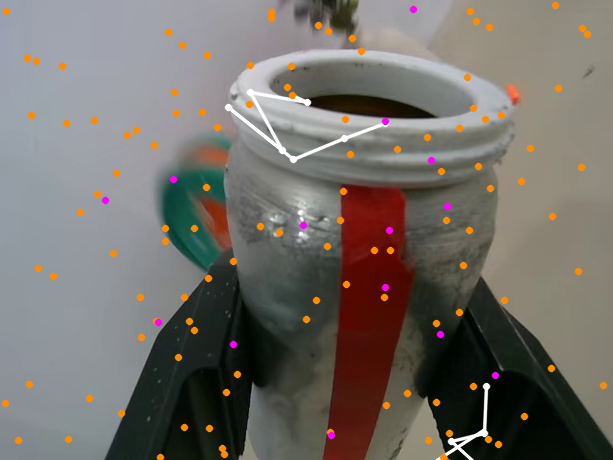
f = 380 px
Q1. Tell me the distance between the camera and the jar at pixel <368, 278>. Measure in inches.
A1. 2.2 in

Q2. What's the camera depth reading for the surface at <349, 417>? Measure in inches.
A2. 2.8 in

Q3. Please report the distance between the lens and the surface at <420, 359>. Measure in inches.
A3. 2.6 in

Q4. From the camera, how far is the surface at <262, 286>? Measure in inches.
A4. 2.4 in

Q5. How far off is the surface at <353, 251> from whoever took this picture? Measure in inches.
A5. 2.1 in

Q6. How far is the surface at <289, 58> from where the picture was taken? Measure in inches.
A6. 2.6 in

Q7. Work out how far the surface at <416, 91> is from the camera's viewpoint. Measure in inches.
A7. 2.7 in

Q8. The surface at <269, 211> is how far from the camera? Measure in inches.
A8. 2.2 in

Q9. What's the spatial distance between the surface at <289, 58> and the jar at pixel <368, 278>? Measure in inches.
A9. 1.6 in

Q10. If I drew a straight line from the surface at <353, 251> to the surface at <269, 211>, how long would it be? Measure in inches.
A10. 0.5 in

